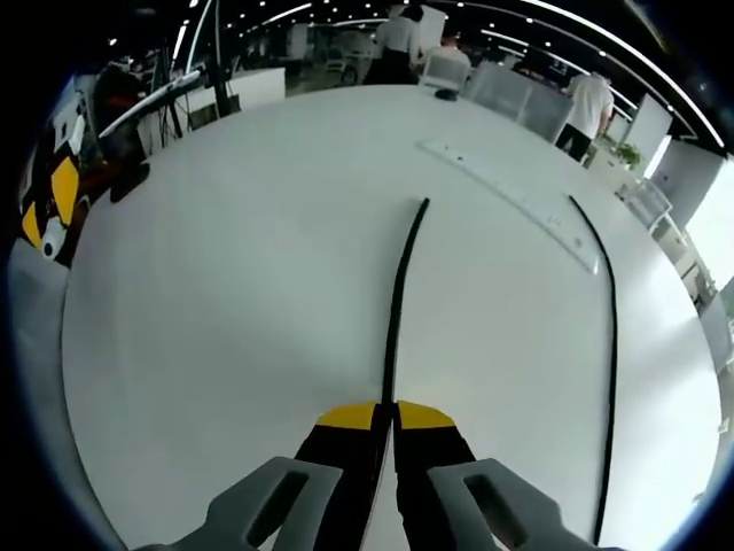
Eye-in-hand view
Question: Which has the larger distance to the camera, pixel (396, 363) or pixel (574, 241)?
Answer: pixel (574, 241)

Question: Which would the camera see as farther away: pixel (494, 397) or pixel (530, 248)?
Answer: pixel (530, 248)

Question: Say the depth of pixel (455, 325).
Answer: 15.8 cm

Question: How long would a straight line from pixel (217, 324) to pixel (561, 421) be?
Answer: 25.6 cm

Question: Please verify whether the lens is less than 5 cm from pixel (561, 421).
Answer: nope

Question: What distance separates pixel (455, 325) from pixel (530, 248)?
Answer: 13.6 cm

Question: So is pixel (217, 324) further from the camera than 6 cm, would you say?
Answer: yep

